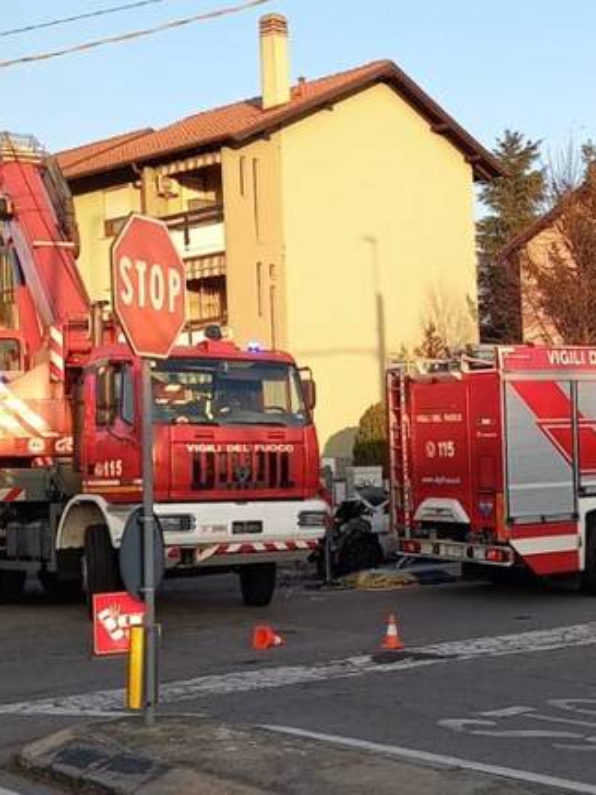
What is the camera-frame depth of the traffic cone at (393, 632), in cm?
1168.0
